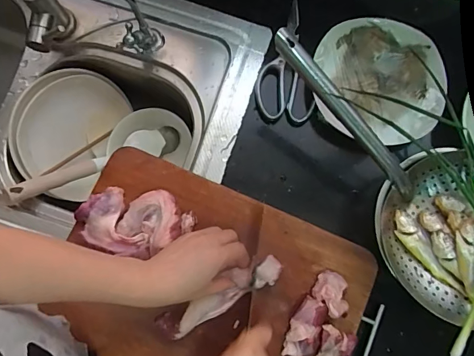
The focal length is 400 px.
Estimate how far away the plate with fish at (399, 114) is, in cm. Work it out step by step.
Endpoints: (314, 97), (443, 98)
True size: about 18.8 cm
Size in the image = sqrt((443 - 314)^2 + (98 - 97)^2) = 129 px
Distance = focal length * true size / size in the image = 400 * 18.8 / 129 = 58.3 cm
